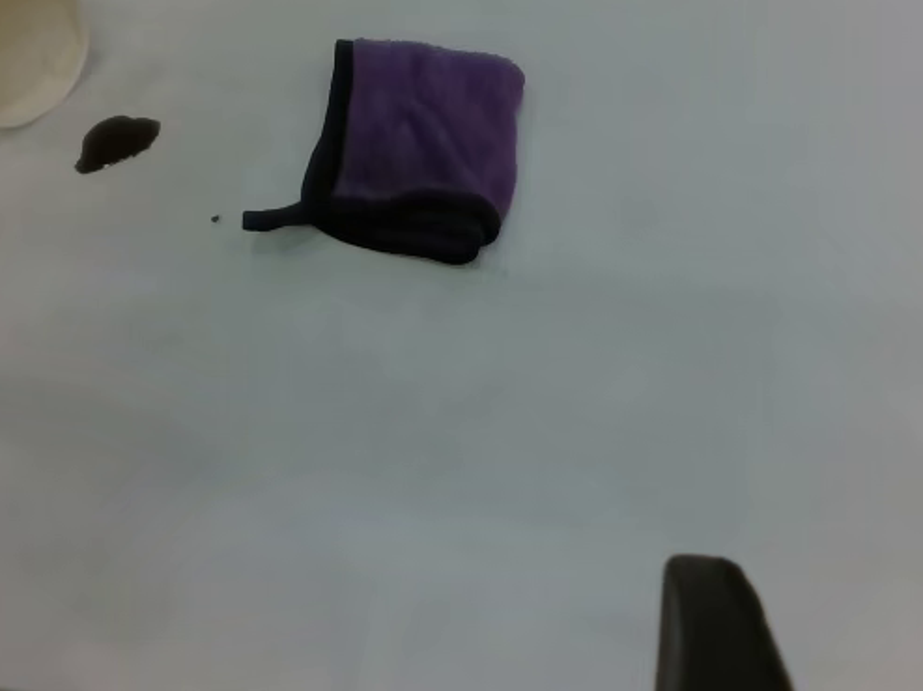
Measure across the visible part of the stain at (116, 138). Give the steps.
Physical size: about 4.3 cm
Edges: (81, 153), (157, 122)
Size in the image = sqrt((157 - 81)^2 + (153 - 122)^2) = 82 px
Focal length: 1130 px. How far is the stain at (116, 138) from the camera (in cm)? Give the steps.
Depth = focal length * physical size / size in the image = 1130 * 4.3 / 82 = 59.3 cm
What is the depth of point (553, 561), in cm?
48.8
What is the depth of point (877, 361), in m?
0.533
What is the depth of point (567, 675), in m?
0.463
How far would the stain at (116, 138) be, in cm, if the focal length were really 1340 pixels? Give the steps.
Depth = focal length * physical size / size in the image = 1340 * 4.3 / 82 = 70.3 cm
